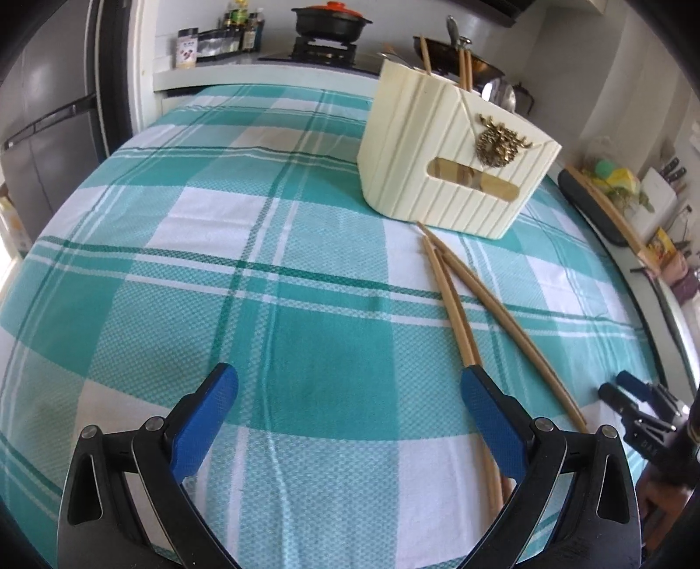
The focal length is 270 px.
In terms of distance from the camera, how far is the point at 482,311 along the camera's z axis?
0.605 feet

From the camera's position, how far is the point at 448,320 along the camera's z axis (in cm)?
17.3

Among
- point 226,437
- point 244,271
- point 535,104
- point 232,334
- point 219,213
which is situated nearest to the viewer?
point 226,437

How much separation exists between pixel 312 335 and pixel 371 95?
0.571 m

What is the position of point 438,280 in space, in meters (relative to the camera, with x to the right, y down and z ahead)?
(0.067, -0.007, 0.191)

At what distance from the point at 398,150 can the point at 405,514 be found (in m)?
0.230

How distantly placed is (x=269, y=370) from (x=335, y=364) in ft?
0.114

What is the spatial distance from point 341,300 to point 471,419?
10.7cm

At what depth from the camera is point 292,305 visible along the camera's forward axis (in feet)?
0.509

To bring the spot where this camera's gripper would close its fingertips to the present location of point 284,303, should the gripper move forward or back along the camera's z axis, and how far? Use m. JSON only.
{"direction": "forward", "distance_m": 0.024}

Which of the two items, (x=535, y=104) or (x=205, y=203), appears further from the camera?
(x=535, y=104)

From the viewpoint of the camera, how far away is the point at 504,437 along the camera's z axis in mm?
67

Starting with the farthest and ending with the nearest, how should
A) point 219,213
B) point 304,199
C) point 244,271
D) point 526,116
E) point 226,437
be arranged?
point 526,116 → point 304,199 → point 219,213 → point 244,271 → point 226,437

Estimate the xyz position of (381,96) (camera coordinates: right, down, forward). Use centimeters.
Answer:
(3.0, -17.2, 19.6)

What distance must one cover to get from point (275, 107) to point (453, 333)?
431 mm

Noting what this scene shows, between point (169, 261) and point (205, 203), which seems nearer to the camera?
point (169, 261)

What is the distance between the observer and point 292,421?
0.381 ft

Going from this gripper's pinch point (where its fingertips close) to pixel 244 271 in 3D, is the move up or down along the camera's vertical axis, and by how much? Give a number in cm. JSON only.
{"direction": "up", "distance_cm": 4.7}

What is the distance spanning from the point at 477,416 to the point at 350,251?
5.41 inches

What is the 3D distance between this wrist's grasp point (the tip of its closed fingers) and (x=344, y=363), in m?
0.011

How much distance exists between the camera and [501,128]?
0.150 metres

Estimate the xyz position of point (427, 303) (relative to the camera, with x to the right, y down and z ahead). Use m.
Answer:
(0.055, 0.009, 0.178)

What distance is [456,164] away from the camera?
182 mm

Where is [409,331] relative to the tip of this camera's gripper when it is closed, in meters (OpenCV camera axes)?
(0.038, -0.009, 0.031)

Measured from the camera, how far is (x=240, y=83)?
0.435m

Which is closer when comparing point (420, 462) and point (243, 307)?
point (420, 462)

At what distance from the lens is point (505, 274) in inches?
8.74
